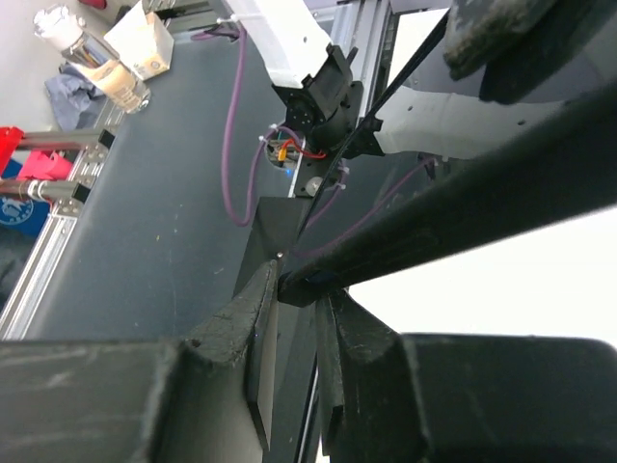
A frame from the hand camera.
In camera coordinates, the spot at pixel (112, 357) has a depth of 32 mm.
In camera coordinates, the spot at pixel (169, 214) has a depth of 615 mm.
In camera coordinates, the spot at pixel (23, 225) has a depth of 1738 mm.
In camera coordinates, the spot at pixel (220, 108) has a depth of 673 mm.
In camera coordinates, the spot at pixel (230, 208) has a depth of 555 mm.
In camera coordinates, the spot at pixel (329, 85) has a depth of 434 mm.
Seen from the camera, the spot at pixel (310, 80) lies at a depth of 415 mm.
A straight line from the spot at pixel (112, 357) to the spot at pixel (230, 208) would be 533 mm long.
